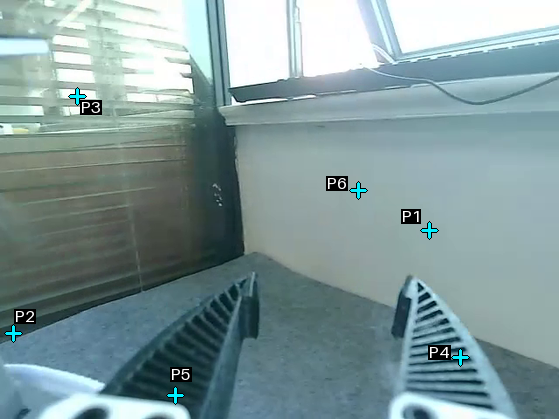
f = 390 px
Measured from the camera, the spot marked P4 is 3 inches away.
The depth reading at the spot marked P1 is 18 inches.
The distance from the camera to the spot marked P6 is 20 inches.
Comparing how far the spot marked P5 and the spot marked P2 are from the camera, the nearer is the spot marked P5.
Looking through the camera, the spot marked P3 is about 23 inches away.
